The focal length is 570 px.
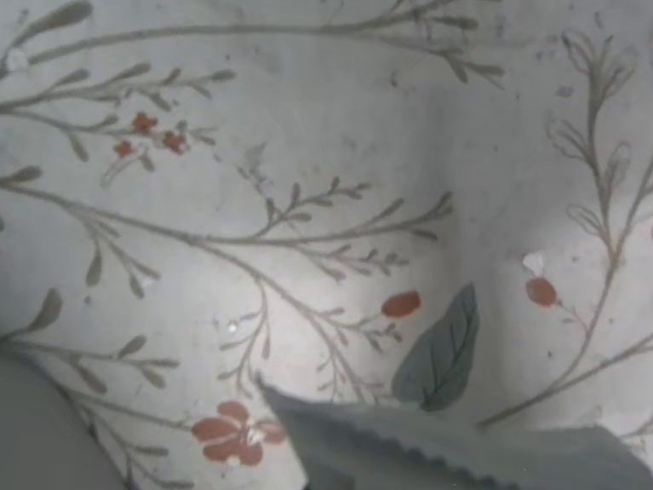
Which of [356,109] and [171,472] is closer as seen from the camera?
[356,109]

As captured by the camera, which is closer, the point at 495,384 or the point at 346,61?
the point at 346,61

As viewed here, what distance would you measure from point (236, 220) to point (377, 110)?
3.5 cm

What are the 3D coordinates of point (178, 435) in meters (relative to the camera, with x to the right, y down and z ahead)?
(-0.031, 0.039, 0.148)

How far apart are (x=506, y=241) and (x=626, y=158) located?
30mm

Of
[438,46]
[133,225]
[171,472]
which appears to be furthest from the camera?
[171,472]

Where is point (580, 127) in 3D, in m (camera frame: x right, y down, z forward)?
(0.050, -0.022, 0.104)

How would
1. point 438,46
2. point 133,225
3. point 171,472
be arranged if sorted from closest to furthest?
point 438,46
point 133,225
point 171,472

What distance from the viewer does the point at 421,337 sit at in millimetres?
129

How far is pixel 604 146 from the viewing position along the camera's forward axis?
0.345ft

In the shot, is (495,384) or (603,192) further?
(495,384)

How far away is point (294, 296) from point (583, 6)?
80 millimetres

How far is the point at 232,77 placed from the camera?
0.108m

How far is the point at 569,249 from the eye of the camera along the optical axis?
116mm

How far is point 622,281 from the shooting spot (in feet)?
0.388

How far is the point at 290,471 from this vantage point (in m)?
0.150

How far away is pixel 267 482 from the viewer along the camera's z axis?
0.500 ft

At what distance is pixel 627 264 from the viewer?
0.381ft

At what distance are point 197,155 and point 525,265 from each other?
0.228 ft

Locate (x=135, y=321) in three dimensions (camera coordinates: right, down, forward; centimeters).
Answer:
(-3.8, 1.4, 13.4)

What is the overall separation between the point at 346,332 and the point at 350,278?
0.013 metres

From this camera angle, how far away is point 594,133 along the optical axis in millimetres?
104

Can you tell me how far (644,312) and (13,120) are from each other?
0.434 ft
